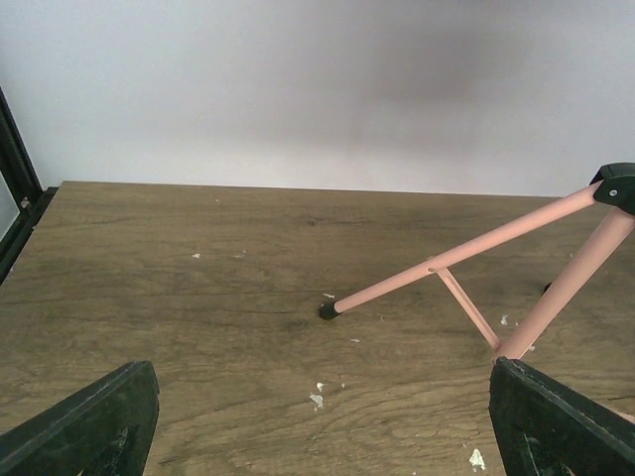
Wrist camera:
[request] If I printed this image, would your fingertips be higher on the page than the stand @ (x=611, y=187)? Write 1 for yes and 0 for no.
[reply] 0
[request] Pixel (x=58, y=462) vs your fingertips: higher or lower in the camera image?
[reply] lower
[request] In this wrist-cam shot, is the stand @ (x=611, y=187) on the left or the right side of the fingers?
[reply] right
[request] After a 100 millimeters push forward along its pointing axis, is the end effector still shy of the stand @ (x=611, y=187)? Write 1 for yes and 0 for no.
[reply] 1
